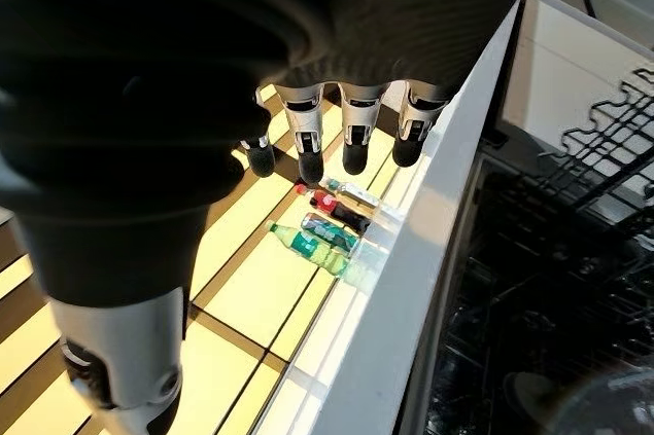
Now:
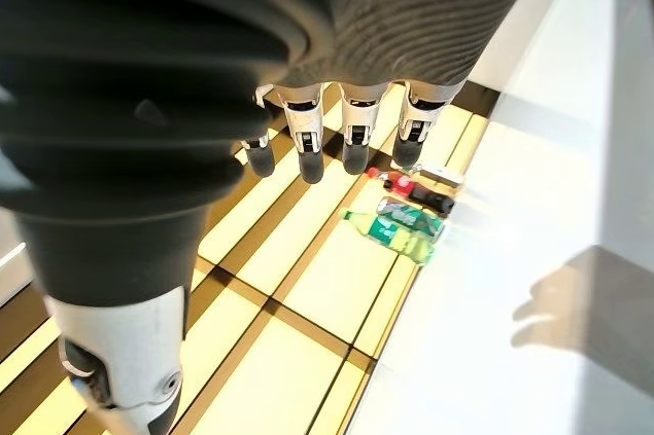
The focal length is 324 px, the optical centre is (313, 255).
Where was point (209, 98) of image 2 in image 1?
on the gripper
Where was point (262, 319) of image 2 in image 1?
hidden
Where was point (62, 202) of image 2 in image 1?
on the gripper
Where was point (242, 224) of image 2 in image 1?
hidden
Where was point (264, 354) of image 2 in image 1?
hidden
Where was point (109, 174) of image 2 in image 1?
on the gripper
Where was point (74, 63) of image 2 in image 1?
on the gripper
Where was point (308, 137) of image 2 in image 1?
on the gripper
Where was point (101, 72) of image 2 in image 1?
on the gripper
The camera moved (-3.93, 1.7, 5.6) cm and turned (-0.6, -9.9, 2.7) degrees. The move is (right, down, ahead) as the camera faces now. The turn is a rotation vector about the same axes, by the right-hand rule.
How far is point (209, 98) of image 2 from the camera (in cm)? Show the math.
Same point in image 1: it moves with the camera, so can't triangulate
Depth ≈ 5.3 cm
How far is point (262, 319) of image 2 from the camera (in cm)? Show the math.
Same point in image 1: hidden, so can't triangulate
Depth ≈ 60.8 cm
